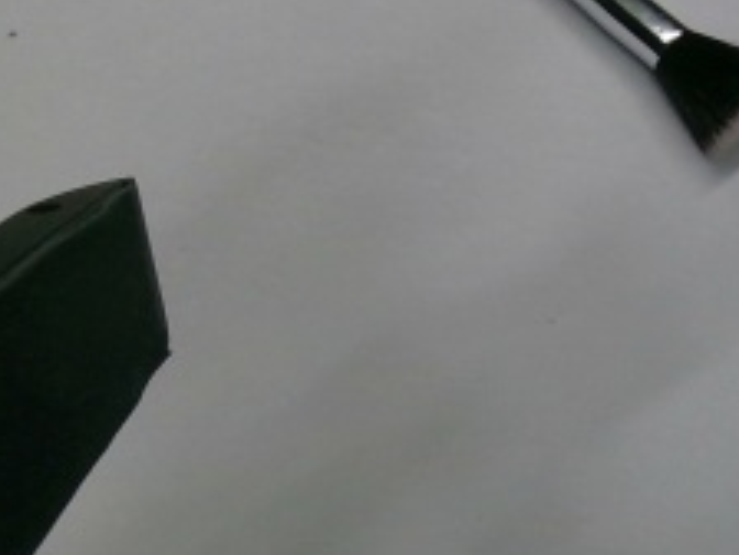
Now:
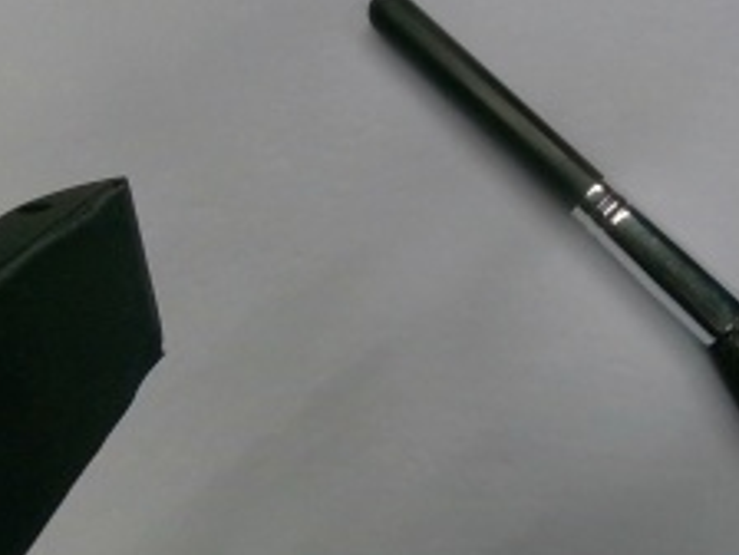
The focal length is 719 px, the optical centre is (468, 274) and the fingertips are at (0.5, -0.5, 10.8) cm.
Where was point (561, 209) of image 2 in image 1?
out of view
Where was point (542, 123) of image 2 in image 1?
out of view
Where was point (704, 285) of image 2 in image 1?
[645, 8]
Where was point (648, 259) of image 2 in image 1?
out of view
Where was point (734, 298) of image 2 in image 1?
[675, 21]
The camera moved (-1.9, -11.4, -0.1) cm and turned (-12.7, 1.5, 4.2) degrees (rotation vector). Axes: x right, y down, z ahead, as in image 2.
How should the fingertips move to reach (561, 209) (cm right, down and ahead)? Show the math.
Same point in image 1: out of view, so can't triangulate
Estimated depth: about 18.0 cm
Right of the camera = (x - centre x) * depth / focal length = (561 - 468) * 18.0 / 719 = 2.3 cm
Down from the camera = (y - centre y) * depth / focal length = (209 - 274) * 18.0 / 719 = -1.6 cm
Offset = (right, down, depth) - fingertips = (2.3, -1.6, 18.0) - (0.5, -0.5, 10.8) = (1.8, -1.1, 7.2) cm
Is that point where the fingertips would close? no
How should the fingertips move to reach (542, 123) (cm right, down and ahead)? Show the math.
Same point in image 1: out of view, so can't triangulate
Estimated depth: about 17.6 cm
Right of the camera = (x - centre x) * depth / focal length = (542 - 468) * 17.6 / 719 = 1.8 cm
Down from the camera = (y - centre y) * depth / focal length = (123 - 274) * 17.6 / 719 = -3.7 cm
Offset = (right, down, depth) - fingertips = (1.8, -3.7, 17.6) - (0.5, -0.5, 10.8) = (1.3, -3.2, 6.8) cm
Is that point where the fingertips would close? no
